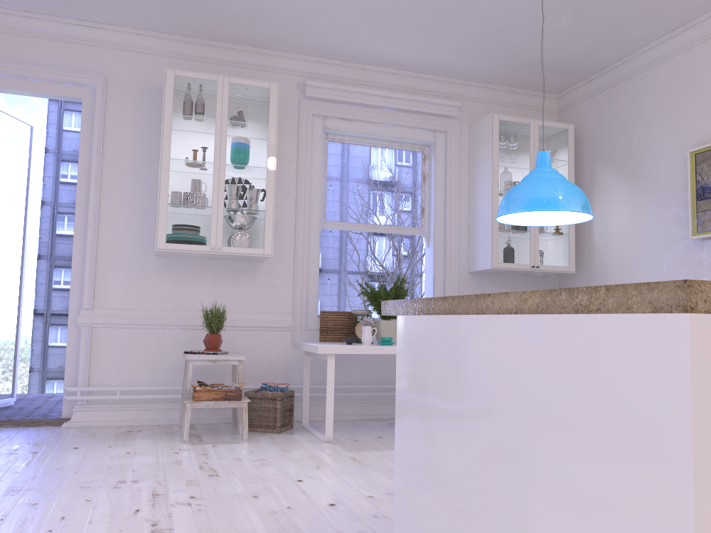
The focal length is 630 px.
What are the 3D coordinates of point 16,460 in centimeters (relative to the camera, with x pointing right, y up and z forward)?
(-180, -103, 334)

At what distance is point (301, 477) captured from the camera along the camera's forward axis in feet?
10.3

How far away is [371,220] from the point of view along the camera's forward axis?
5.44 m

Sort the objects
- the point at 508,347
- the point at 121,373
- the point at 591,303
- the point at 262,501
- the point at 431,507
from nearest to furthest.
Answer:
the point at 591,303, the point at 508,347, the point at 431,507, the point at 262,501, the point at 121,373

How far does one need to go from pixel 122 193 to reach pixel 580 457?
429 cm

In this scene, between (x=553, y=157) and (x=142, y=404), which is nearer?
(x=142, y=404)

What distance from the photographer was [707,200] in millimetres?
4231

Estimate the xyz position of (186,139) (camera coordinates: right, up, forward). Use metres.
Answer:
(-1.20, 0.90, 4.46)

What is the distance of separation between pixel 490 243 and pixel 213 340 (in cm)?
236

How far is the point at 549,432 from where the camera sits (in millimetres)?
1110

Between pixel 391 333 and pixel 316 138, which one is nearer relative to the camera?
pixel 391 333

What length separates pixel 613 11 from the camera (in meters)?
4.30

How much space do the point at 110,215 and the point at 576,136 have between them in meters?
4.01

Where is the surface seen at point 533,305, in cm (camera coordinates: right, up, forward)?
(33, -7, 118)

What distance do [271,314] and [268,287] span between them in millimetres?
214

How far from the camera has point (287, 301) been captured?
16.4 ft

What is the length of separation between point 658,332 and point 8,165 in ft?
17.9

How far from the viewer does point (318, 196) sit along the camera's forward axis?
5.19 m

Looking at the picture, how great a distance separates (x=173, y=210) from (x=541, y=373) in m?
3.68

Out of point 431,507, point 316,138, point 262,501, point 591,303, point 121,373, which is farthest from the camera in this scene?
point 316,138

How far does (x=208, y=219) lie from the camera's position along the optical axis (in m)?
4.47

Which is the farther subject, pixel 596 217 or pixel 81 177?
pixel 596 217

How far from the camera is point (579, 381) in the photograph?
104 cm
